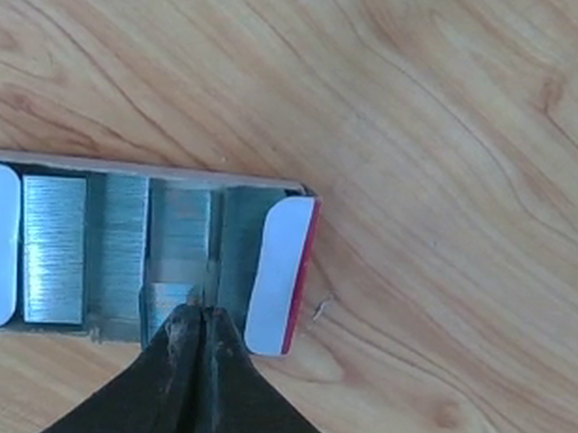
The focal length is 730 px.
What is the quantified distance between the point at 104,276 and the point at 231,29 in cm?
5.7

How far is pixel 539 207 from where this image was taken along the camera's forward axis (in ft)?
0.56

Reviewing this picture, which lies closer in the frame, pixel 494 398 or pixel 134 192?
pixel 134 192

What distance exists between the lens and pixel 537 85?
16.0 cm

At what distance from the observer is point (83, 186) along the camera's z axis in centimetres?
14.4

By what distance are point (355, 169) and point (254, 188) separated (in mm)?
24

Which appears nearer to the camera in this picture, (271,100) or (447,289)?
(271,100)

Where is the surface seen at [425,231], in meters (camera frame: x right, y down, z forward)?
(0.031, 0.003, 0.169)

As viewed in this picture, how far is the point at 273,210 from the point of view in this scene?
152 mm

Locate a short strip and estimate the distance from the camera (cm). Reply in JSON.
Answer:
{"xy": [171, 289], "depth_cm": 15.5}

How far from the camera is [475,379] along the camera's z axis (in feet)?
0.61

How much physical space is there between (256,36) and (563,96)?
68mm

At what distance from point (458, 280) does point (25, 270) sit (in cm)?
9.8

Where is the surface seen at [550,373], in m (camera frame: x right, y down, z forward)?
(0.066, 0.040, 0.190)

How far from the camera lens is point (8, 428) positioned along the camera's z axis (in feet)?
0.56

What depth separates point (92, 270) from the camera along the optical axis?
150mm

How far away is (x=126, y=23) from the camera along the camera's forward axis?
0.466 ft
